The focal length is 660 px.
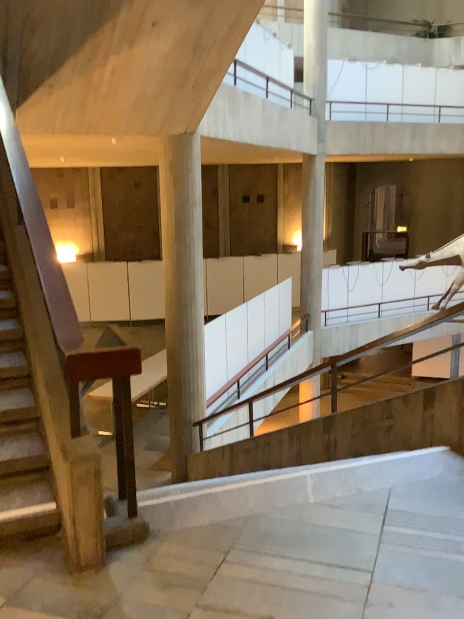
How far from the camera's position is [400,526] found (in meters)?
3.00

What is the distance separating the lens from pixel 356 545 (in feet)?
9.35

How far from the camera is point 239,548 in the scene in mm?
2851

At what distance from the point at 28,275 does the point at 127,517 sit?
4.43ft

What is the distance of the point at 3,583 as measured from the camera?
8.59 ft

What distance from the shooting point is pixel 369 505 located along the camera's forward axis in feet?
10.6

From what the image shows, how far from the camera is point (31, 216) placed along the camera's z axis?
3632mm

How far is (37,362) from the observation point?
3238mm

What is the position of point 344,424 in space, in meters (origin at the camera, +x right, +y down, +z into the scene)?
(0.83, 0.85, 4.89)

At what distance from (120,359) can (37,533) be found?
99 cm

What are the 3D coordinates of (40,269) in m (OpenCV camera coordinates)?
(-0.99, -0.21, 3.39)

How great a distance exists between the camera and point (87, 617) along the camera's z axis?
7.86ft

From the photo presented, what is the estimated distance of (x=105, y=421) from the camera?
3.58 meters

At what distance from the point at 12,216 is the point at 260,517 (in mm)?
2085

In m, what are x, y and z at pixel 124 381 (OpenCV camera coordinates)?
(-0.45, 0.30, 2.73)

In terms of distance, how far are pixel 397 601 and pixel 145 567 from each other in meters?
1.01
